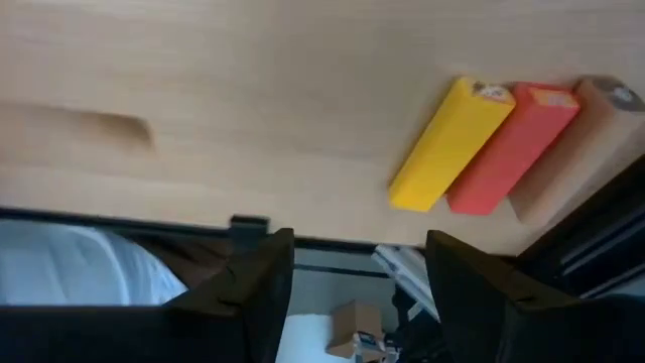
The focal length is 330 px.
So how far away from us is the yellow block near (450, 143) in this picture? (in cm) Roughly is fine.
I'd estimate 14 centimetres.

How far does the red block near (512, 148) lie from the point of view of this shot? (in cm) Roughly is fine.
Roughly 14 centimetres.

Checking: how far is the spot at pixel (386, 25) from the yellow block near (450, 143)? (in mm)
Just about 57 millimetres.

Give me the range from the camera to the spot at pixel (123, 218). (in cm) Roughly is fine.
Roughly 22 centimetres.

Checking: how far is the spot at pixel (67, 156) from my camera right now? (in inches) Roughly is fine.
The depth is 7 inches.

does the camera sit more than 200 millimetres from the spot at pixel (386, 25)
no

